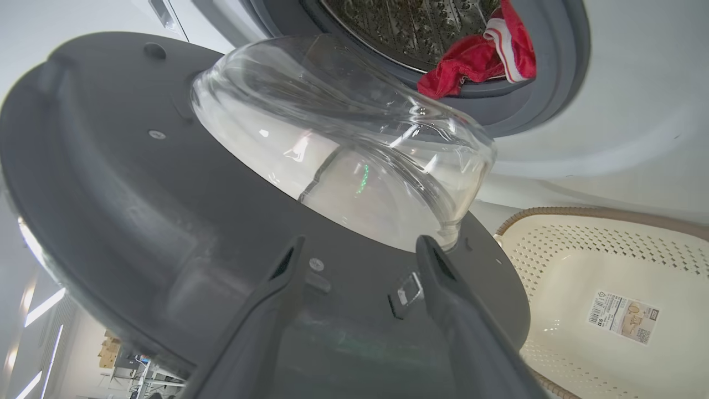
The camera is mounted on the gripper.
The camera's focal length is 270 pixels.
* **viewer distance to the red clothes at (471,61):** 14 inches
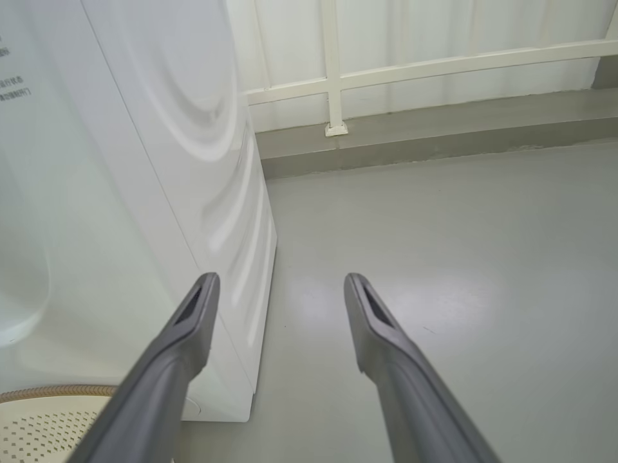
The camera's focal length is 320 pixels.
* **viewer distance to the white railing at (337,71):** 42 inches
